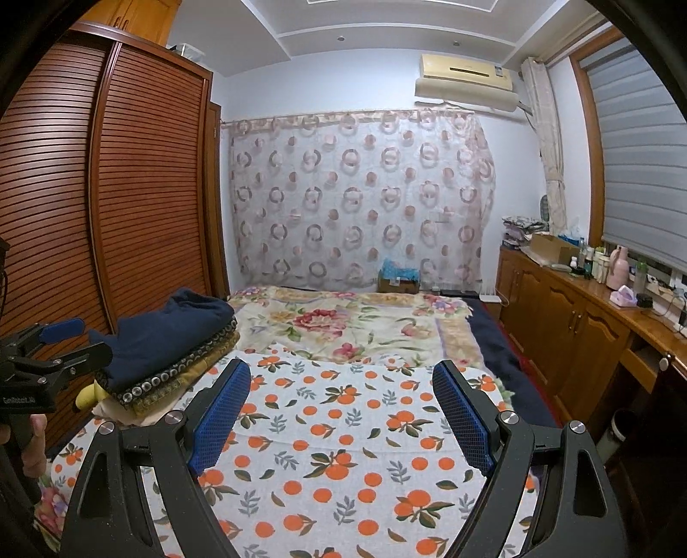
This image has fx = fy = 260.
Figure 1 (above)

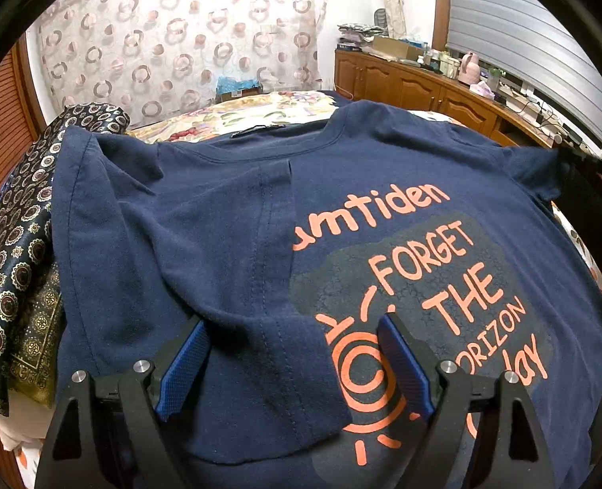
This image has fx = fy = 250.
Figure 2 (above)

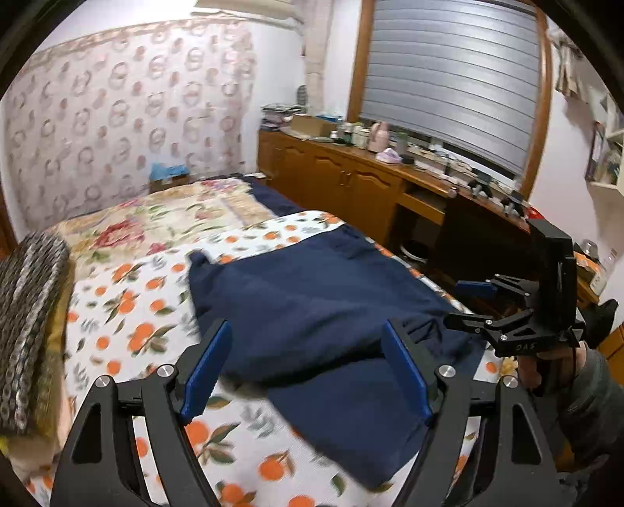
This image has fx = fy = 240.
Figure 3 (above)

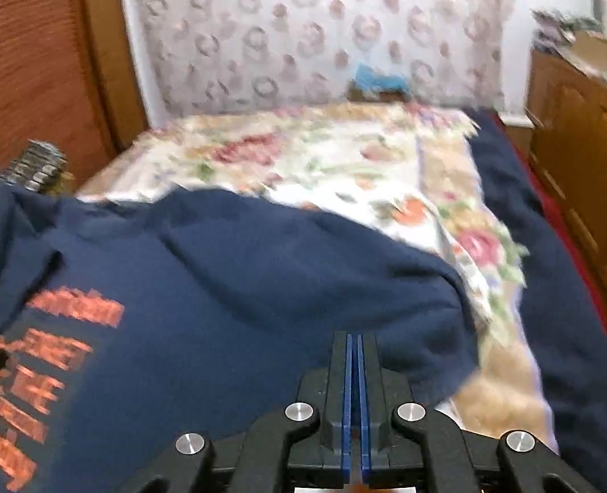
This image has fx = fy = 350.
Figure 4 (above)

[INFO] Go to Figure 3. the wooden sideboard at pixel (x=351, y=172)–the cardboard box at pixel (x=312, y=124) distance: 0.56 m.
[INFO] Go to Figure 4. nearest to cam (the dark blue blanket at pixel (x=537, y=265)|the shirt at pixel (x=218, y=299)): The shirt.
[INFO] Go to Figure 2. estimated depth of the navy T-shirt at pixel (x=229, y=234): 0.14 m.
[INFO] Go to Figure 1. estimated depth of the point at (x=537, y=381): 1.26 m.
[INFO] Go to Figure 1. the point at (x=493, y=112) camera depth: 1.55 m.
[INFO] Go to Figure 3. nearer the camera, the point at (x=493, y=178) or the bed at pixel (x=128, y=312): The bed at pixel (x=128, y=312).
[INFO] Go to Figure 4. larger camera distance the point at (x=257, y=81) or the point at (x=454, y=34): The point at (x=257, y=81).
